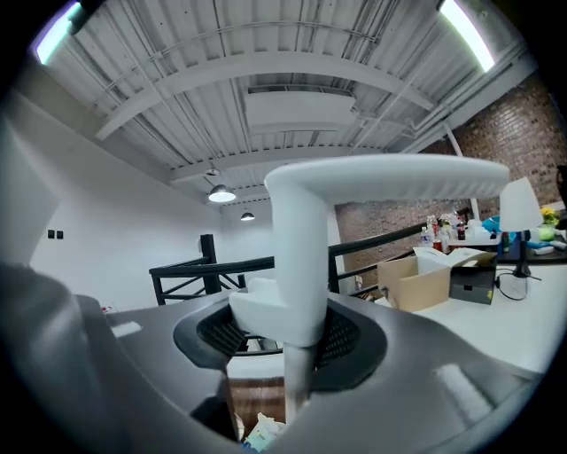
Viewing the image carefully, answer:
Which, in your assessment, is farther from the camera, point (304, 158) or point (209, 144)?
point (304, 158)

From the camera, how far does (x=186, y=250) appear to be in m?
3.11

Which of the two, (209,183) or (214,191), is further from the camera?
(209,183)

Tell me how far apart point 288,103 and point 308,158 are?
4.840 feet

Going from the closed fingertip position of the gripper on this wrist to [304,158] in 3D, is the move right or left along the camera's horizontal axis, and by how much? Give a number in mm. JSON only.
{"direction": "right", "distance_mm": 531}

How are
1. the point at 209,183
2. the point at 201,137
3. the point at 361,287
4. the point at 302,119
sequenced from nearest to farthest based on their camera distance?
the point at 302,119 < the point at 201,137 < the point at 209,183 < the point at 361,287

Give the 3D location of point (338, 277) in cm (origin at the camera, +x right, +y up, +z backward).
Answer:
(43.5, -40.4, -90.5)

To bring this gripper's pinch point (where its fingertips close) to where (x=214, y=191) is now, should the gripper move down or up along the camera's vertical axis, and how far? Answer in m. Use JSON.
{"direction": "up", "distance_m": 0.606}

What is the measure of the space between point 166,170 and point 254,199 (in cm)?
389.9

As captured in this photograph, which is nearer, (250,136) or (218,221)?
(250,136)

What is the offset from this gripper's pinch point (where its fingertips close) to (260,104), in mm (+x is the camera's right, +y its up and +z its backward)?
(-223, 1489, -1186)

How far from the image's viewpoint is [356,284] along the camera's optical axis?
5185 mm

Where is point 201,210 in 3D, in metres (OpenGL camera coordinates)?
(-2.625, 0.428, -4.109)

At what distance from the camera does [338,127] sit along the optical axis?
5.931 feet

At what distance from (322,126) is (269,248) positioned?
4959 millimetres

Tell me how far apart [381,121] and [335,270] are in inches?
104.40

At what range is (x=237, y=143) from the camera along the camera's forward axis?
234.5 cm

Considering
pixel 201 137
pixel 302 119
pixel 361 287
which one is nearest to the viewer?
pixel 302 119

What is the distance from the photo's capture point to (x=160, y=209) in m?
2.31

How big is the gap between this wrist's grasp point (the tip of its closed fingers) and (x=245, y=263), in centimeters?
83.7

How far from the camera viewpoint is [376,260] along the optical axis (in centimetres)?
393.7

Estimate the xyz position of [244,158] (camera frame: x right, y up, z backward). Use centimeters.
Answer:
(-76.7, 139.1, -265.0)

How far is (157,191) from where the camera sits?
86.61 inches

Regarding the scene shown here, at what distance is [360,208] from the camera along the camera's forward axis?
462.5cm

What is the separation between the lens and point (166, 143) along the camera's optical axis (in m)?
1.76

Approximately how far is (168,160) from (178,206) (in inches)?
45.75

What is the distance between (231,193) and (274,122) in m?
1.37
